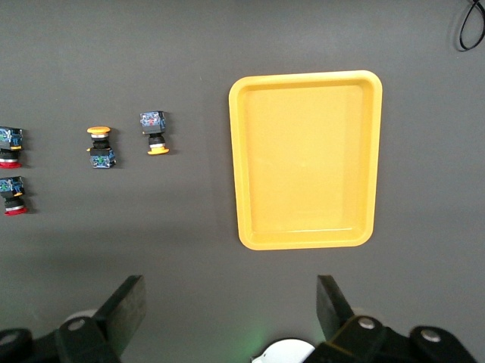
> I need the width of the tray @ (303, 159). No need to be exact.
27 cm
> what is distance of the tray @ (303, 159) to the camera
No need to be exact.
56 cm
